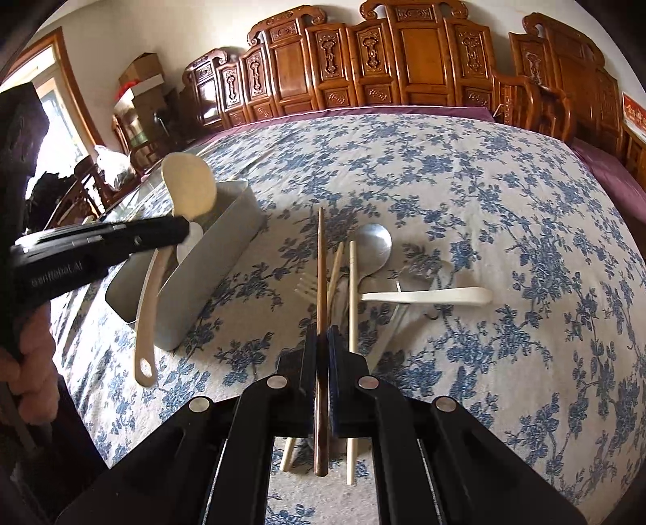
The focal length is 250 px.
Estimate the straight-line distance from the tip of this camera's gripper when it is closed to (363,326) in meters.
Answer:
0.06

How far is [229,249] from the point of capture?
251mm

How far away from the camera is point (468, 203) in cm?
24.1

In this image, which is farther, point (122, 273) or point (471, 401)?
point (122, 273)

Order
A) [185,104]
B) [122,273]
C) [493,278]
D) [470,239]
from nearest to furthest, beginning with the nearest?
[493,278] < [470,239] < [122,273] < [185,104]

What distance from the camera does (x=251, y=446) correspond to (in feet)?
0.17

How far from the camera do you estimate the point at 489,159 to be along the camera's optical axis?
0.30m

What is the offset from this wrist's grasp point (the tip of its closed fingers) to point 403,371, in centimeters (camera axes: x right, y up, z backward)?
(5.3, -3.0, -2.2)

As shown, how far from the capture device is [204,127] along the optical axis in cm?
148.6

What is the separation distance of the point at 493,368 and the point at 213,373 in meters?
0.21

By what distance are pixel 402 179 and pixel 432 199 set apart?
0.06m

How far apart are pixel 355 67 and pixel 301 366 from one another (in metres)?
1.33

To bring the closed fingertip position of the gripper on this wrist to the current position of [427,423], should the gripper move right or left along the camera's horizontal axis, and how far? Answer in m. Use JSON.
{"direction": "right", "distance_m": 0.032}

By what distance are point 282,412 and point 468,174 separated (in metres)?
0.35

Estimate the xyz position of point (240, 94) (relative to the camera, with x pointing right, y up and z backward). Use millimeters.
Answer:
(-517, 1136, -1229)

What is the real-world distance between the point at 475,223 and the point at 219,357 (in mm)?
277

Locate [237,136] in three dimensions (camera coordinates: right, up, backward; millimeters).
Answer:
(-267, 433, -672)

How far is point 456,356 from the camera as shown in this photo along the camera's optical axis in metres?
0.15

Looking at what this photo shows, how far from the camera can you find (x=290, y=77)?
105.9 cm

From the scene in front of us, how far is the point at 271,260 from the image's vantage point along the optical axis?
0.25 m

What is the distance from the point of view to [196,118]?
1.47 m

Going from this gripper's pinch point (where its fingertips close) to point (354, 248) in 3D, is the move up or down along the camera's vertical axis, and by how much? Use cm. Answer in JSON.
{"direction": "up", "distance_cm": 5.8}

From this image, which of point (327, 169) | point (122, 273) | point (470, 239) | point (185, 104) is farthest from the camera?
point (185, 104)

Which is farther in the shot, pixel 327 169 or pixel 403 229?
pixel 327 169

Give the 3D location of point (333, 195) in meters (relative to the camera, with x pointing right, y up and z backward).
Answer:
(0.015, 0.098, -0.304)

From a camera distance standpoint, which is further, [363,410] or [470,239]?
[470,239]

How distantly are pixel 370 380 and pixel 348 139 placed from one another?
0.46 m
